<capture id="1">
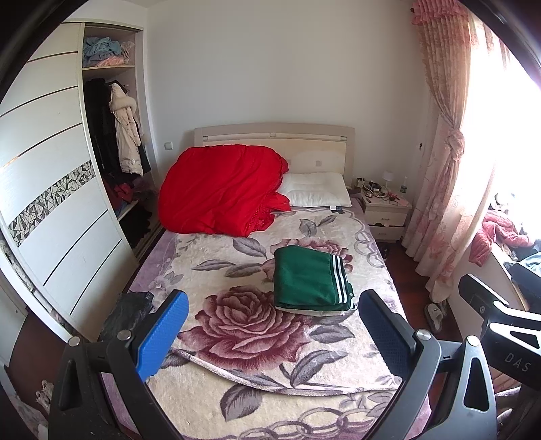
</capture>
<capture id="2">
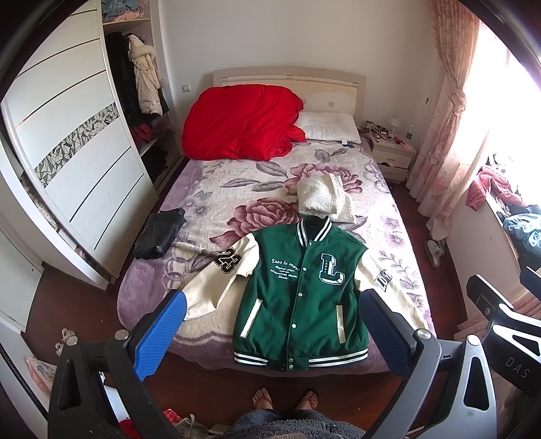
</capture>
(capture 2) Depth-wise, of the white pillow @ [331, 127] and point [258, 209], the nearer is point [258, 209].
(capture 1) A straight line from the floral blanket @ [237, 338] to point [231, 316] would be 10 centimeters long.
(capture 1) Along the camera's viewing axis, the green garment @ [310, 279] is 76 centimeters out.
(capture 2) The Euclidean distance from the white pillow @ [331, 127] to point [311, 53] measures 71 centimeters.
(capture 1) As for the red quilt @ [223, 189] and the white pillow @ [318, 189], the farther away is the white pillow.
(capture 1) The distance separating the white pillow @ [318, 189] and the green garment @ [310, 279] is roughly 84 centimeters.
